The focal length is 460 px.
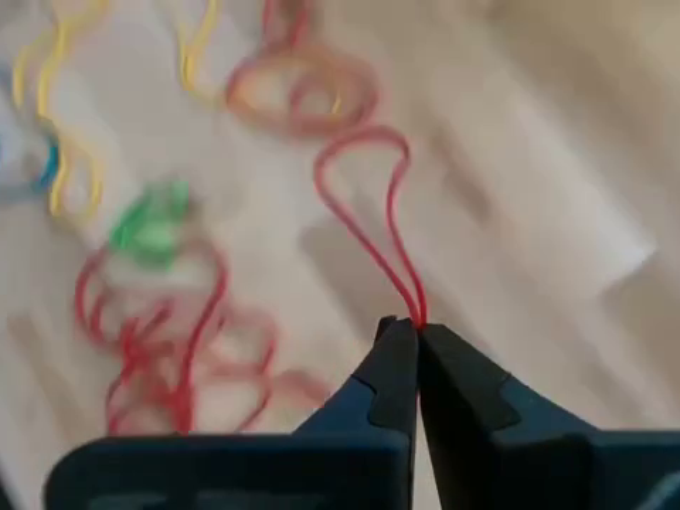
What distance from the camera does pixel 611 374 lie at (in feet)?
0.64

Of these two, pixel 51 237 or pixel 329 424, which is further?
pixel 51 237

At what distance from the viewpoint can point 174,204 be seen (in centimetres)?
23.8

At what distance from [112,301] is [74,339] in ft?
0.09

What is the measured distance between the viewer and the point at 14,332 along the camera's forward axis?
24.5cm

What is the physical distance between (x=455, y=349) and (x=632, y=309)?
0.15 meters

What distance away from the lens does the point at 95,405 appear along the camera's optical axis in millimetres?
234

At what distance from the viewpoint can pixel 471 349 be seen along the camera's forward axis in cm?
8.6

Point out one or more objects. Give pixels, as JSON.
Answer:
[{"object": "red rubber band", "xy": [377, 228]}]

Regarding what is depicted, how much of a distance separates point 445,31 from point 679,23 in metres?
0.11

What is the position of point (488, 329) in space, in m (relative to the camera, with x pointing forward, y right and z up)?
(0.206, 0.068, -0.034)

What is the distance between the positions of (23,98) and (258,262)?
0.16m

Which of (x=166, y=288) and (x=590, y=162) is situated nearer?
(x=590, y=162)

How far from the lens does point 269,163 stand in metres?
0.23

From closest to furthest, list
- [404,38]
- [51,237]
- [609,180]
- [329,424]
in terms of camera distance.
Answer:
[329,424] < [609,180] < [404,38] < [51,237]

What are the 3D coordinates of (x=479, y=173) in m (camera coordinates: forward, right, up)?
(0.214, 0.066, 0.038)

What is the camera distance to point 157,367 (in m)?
0.23

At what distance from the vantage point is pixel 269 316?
22.4 cm
